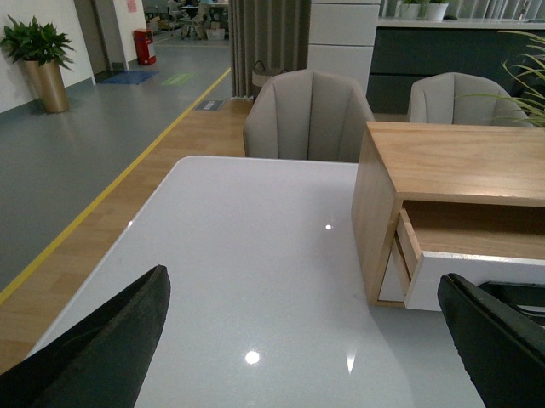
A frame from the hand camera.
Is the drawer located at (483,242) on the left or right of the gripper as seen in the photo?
Confirmed: right.

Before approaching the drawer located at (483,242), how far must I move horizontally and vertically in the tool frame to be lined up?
Move the gripper 271mm to the right and 193mm down.

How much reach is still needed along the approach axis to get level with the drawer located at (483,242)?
286mm ahead.

